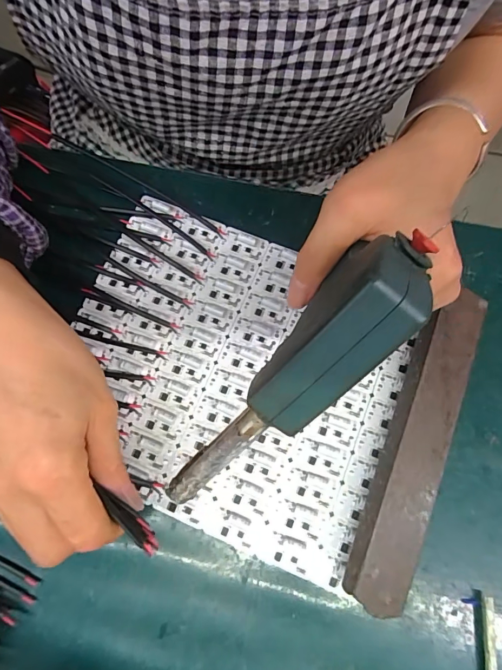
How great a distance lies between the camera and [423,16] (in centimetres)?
22.6

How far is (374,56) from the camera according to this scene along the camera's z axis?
9.13 inches

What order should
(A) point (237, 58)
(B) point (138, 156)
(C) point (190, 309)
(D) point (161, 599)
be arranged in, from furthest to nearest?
(B) point (138, 156)
(C) point (190, 309)
(D) point (161, 599)
(A) point (237, 58)

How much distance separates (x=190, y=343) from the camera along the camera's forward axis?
284mm

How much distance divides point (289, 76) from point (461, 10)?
10.0 centimetres

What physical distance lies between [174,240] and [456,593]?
0.957 ft

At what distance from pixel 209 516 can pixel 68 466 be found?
10.4 centimetres

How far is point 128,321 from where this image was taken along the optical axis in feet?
0.947

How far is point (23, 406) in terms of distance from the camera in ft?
0.612

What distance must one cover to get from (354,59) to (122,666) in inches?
14.41

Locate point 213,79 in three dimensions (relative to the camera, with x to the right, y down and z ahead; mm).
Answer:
(-21, -142, 228)

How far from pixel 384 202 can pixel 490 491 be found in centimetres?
19.3

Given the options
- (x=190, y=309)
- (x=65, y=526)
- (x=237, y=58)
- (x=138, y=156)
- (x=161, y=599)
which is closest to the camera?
(x=65, y=526)

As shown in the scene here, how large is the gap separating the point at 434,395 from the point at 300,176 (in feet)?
0.757

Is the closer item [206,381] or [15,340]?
[15,340]

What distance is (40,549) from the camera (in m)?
0.201

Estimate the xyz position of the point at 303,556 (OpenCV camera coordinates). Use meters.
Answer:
(0.032, 0.133, 0.246)

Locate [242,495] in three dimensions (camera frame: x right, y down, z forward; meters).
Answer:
(-0.006, 0.101, 0.257)

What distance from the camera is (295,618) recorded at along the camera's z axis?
0.239 meters

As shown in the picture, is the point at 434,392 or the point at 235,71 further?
the point at 434,392

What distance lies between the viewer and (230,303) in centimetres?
29.2

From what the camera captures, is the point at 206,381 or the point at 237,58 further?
the point at 206,381

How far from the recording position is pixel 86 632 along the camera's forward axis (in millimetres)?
238
